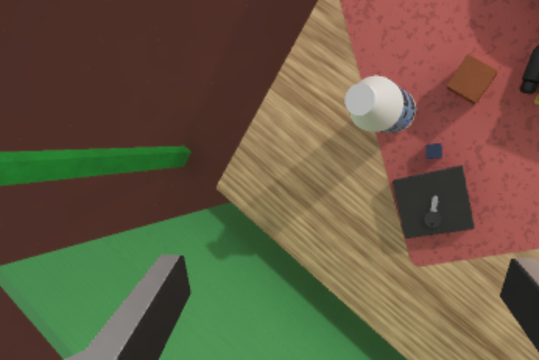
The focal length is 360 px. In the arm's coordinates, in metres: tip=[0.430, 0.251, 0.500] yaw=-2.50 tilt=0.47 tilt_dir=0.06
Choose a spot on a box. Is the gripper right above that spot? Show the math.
Box: at (421, 197)
Spot straight below the gripper: (440, 169)
Offset right in the image ~ -0.020 m
Offset up in the image ~ -0.038 m
Image right, in the arm's axes = (cos(yaw), sin(yaw)) = (cos(-2.50), sin(-2.50)) = (-0.801, -0.598)
Image up, in the arm's axes = (-sin(yaw), cos(yaw)) = (0.598, -0.801)
Move = offset right * image right + offset up * image up = -0.020 * (-0.801, -0.598) + (-0.038) * (0.598, -0.801) = (-0.007, 0.042) m
Goal = tip + move = (0.430, 0.251) + (-0.007, 0.042) = (0.423, 0.293) m
Length of the move = sqrt((-0.007)**2 + 0.042**2) = 0.043 m
Lined up (within 0.02 m)? 0.043 >= 0.02, so no
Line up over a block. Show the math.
Block: at (433, 150)
Spot straight below the gripper: (440, 169)
Offset right in the image ~ -0.009 m
Offset up in the image ~ 0.027 m
Image right, in the arm's axes = (cos(yaw), sin(yaw)) = (cos(-2.50), sin(-2.50)) = (-0.801, -0.598)
Image up, in the arm's axes = (-sin(yaw), cos(yaw)) = (0.598, -0.801)
Move = offset right * image right + offset up * image up = -0.009 * (-0.801, -0.598) + 0.027 * (0.598, -0.801) = (0.023, -0.016) m
Goal = tip + move = (0.430, 0.251) + (0.023, -0.016) = (0.453, 0.235) m
Length of the move = sqrt(0.023**2 + (-0.016)**2) = 0.028 m
Lined up before moving (within 0.02 m)? 0.028 >= 0.02, so no
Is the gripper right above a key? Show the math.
Key: at (433, 214)
Spot straight below the gripper: (440, 169)
Offset right in the image ~ -0.001 m
Offset up in the image ~ -0.059 m
Image right, in the arm's axes = (cos(yaw), sin(yaw)) = (cos(-2.50), sin(-2.50)) = (-0.801, -0.598)
Image up, in the arm's axes = (-sin(yaw), cos(yaw)) = (0.598, -0.801)
Move = offset right * image right + offset up * image up = -0.001 * (-0.801, -0.598) + (-0.059) * (0.598, -0.801) = (-0.034, 0.048) m
Goal = tip + move = (0.430, 0.251) + (-0.034, 0.048) = (0.396, 0.299) m
Length of the move = sqrt((-0.034)**2 + 0.048**2) = 0.059 m
Lined up (within 0.02 m)? 0.059 >= 0.02, so no
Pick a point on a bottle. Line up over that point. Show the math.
Bottle: at (383, 106)
Spot straight below the gripper: (440, 169)
Offset right in the image ~ -0.050 m
Offset up in the image ~ 0.075 m
Image right, in the arm's axes = (cos(yaw), sin(yaw)) = (cos(-2.50), sin(-2.50)) = (-0.801, -0.598)
Image up, in the arm's axes = (-sin(yaw), cos(yaw)) = (0.598, -0.801)
Move = offset right * image right + offset up * image up = -0.050 * (-0.801, -0.598) + 0.075 * (0.598, -0.801) = (0.085, -0.030) m
Goal = tip + move = (0.430, 0.251) + (0.085, -0.030) = (0.515, 0.221) m
Length of the move = sqrt(0.085**2 + (-0.030)**2) = 0.090 m
Lined up before moving (within 0.02 m)? 0.090 >= 0.02, so no
